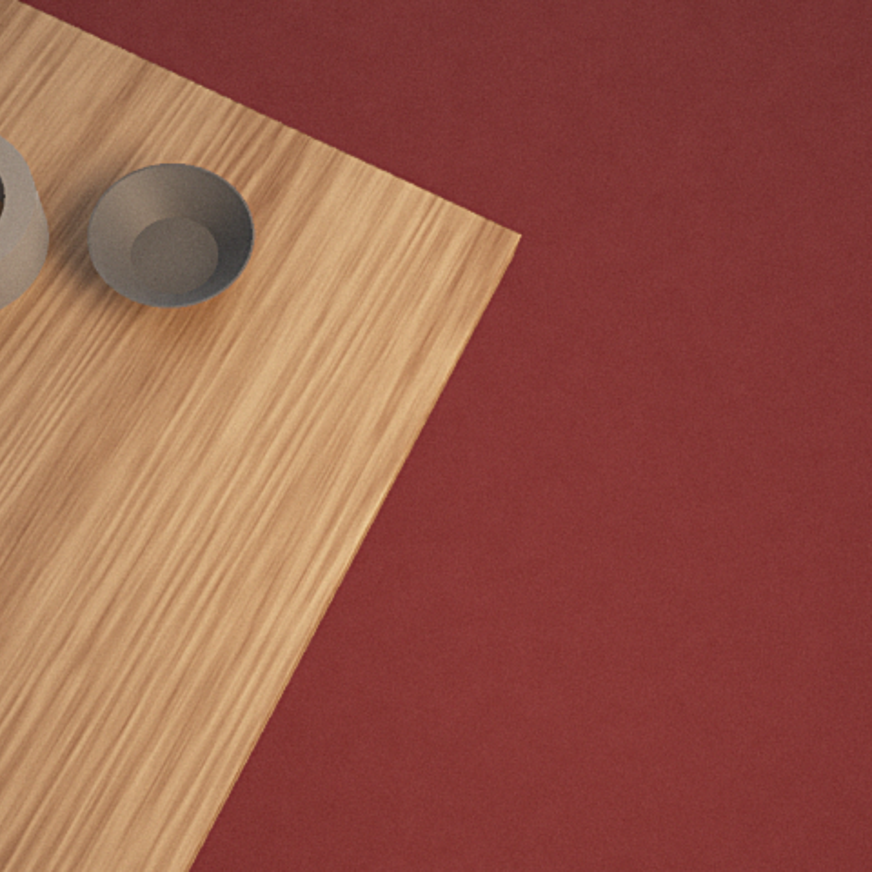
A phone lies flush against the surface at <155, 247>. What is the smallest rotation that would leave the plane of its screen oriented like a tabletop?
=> About 0°.
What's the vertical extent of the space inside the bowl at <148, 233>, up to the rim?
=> About 1.0 inches.
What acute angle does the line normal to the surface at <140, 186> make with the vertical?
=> About 51°.
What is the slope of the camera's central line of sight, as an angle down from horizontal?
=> About 67°.
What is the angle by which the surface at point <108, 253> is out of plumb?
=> About 40°.
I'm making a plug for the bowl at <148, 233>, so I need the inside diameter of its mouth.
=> About 3.8 inches.
